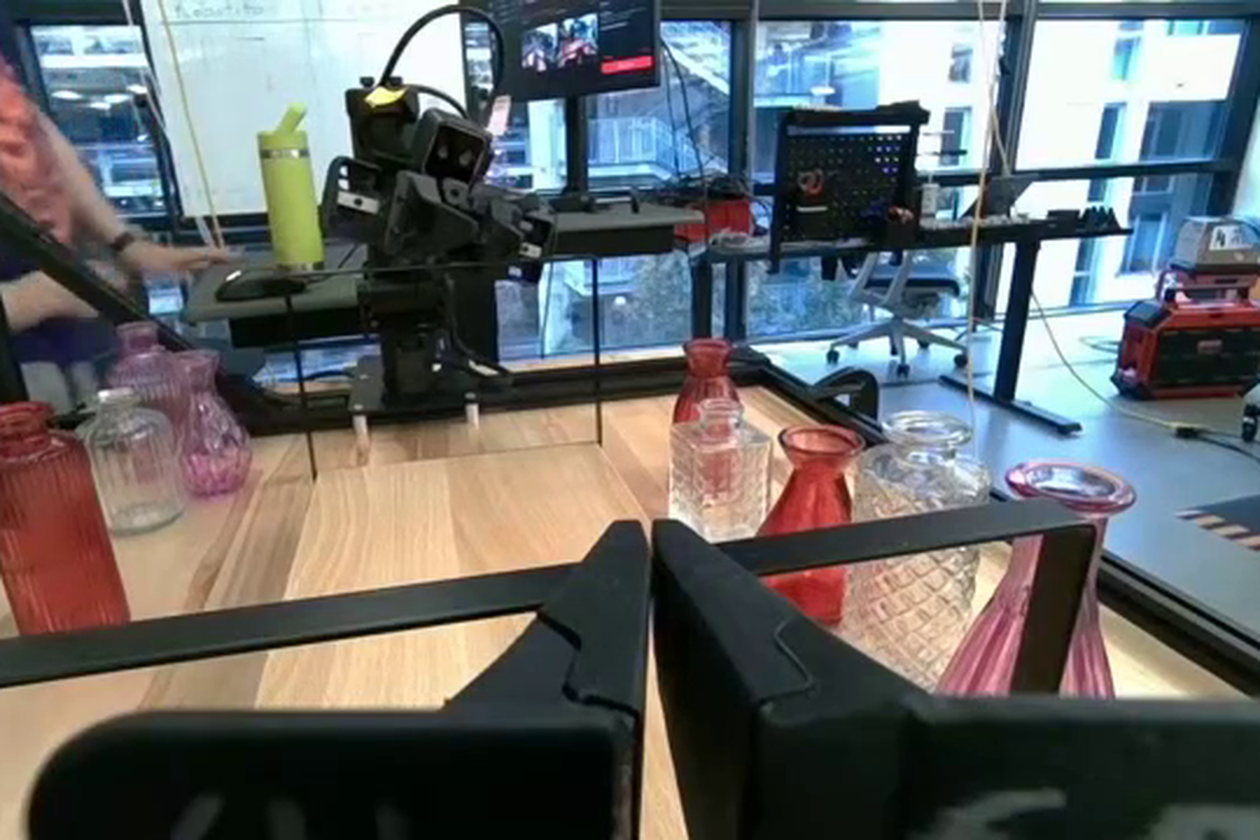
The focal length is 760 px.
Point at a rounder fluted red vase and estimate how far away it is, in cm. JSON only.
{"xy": [710, 386], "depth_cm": 54.9}
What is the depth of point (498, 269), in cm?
59.9
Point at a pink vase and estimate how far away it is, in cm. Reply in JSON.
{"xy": [218, 442], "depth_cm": 58.9}
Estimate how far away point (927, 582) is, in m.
0.328
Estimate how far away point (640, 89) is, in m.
1.166
